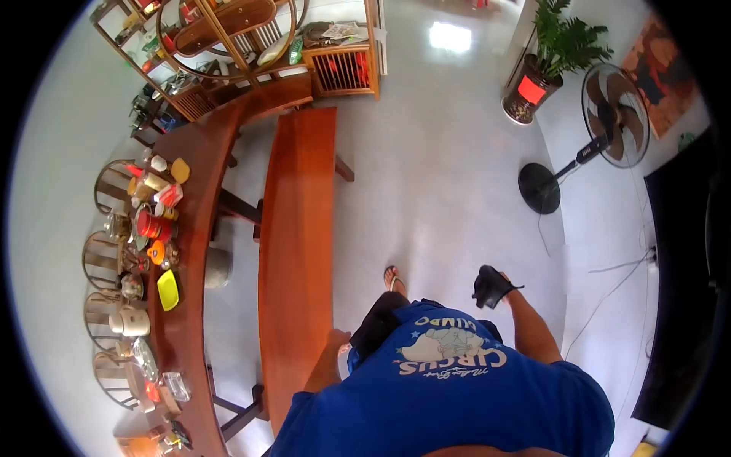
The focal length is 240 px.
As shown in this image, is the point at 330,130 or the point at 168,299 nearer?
the point at 168,299

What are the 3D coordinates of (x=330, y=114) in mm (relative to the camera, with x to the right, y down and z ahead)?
(-210, -655, 1169)

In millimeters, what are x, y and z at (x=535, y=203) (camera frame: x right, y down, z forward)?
(1220, -216, 1389)

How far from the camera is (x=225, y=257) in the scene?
156.1 centimetres

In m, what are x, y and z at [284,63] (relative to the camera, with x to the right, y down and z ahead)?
(-0.600, -1.214, 1.280)

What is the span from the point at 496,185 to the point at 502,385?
1.576m

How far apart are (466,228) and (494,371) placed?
4.336ft

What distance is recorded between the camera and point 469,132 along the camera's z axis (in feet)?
5.009

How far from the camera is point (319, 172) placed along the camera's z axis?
1.097m

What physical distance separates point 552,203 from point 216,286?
8.390 ft

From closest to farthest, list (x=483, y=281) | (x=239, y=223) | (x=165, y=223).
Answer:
(x=483, y=281)
(x=165, y=223)
(x=239, y=223)

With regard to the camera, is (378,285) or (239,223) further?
(239,223)

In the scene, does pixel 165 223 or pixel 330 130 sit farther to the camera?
pixel 330 130

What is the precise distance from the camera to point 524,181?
144.6cm

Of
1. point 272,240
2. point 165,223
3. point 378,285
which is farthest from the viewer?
point 378,285

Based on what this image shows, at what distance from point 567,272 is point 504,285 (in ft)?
4.349

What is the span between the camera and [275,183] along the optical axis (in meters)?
1.131

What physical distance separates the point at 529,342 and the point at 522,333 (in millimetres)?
46

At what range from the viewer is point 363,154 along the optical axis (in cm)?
158.2

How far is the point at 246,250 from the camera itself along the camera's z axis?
150.7cm

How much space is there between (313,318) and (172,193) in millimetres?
902

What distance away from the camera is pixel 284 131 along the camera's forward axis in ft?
3.856

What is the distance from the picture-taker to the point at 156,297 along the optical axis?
2.507ft
